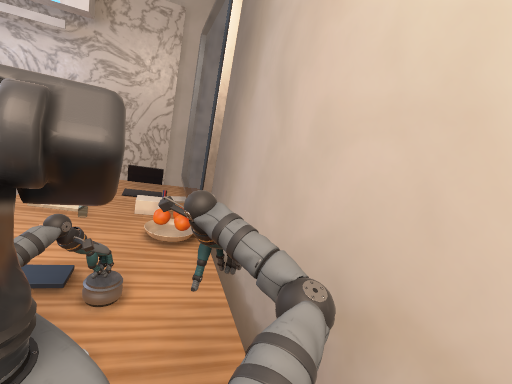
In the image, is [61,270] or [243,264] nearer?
[243,264]

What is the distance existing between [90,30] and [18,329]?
3.489 metres

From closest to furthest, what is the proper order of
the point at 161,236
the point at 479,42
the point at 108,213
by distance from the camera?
the point at 479,42 < the point at 161,236 < the point at 108,213

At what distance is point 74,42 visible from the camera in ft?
9.065

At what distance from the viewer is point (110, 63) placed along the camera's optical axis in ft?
9.529

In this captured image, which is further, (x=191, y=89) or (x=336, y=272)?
(x=191, y=89)

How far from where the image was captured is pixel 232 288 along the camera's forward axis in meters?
1.293

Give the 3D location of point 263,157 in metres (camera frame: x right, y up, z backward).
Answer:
(0.031, 0.141, -1.104)

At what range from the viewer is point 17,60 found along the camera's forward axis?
2.659 metres

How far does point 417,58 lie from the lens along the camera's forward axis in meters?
0.468

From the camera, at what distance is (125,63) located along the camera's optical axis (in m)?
2.947

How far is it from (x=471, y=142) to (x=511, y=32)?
0.460ft

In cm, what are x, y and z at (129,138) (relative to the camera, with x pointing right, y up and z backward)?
(-147.8, 62.5, -314.6)

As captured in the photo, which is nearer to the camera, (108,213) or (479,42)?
(479,42)

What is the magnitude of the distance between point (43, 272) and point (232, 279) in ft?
2.426

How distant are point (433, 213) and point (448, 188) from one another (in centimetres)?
4.3

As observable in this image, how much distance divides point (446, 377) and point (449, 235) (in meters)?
0.193

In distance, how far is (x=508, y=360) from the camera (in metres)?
0.309

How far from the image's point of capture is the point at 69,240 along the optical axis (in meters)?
0.725

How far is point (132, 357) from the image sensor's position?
2.260ft

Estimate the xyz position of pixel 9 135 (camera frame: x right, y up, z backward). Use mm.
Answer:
(-138, 32, -151)

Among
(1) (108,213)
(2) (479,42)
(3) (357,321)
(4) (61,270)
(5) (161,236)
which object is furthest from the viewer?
(1) (108,213)

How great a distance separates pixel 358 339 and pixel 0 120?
0.600 metres
